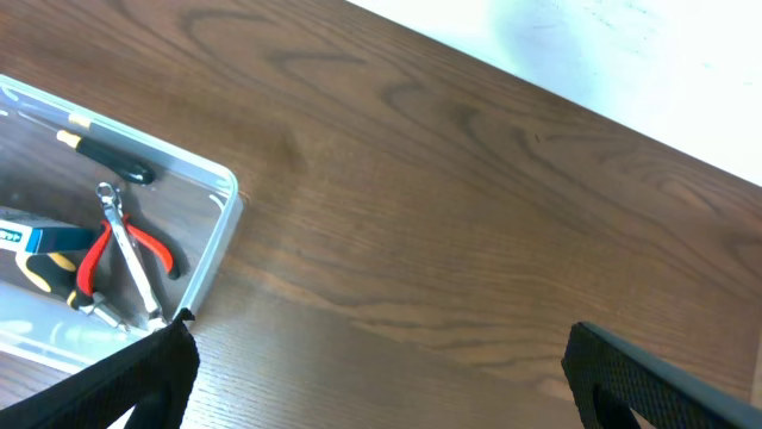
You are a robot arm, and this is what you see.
Fingertips to the pliers seen at (117, 228): how far (cm)? Answer: 38.4cm.
In the direction the gripper is pointing, how far off is the small metal wrench seen at (107, 192) (cm)? Answer: 29.6cm.
From the wrist camera, does the screwdriver seen at (49, 268) show up left or right of the gripper? Answer: Left.
Left or right of the claw is the small metal wrench seen at (107, 192)? Answer: Left.
